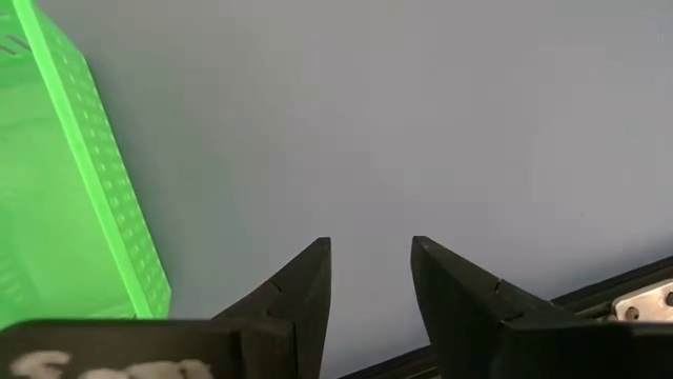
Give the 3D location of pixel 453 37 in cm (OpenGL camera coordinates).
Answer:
(6.3, 8.4, -18.3)

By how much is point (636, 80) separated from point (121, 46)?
29.0 centimetres

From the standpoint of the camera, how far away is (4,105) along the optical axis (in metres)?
0.141

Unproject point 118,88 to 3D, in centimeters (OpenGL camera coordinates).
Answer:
(-9.8, 4.6, -15.1)

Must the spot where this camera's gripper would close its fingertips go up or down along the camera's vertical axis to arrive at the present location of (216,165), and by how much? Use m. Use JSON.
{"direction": "up", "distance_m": 0.031}

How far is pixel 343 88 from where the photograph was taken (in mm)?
173

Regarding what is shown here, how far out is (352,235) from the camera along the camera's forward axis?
18.1 cm

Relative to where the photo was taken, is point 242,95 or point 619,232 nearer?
point 242,95

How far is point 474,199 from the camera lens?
0.195 m

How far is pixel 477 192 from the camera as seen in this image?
195mm

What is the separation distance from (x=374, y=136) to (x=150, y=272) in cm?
12.1

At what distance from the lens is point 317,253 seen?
9.1cm

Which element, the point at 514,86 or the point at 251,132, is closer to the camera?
the point at 251,132

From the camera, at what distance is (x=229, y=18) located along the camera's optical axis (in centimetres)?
15.9

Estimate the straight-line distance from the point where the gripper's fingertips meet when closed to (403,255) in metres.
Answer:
0.085

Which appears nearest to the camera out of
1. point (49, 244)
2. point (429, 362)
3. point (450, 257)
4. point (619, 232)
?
point (450, 257)

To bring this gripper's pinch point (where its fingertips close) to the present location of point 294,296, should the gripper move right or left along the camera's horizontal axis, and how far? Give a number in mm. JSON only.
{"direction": "left", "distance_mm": 19}

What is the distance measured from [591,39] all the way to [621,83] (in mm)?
35

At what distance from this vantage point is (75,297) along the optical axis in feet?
0.502

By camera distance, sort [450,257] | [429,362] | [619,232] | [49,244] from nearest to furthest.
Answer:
[450,257] → [49,244] → [429,362] → [619,232]

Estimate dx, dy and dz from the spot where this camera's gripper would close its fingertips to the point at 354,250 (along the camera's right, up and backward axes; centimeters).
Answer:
(-0.2, -1.2, -7.3)

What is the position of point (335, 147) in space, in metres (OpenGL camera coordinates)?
(-0.001, 0.023, -0.175)

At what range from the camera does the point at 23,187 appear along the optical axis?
0.477 feet

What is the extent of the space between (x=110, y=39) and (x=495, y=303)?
178 millimetres

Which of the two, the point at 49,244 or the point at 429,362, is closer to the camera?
the point at 49,244

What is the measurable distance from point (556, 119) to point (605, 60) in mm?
49

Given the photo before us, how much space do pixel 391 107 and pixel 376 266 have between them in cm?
8.6
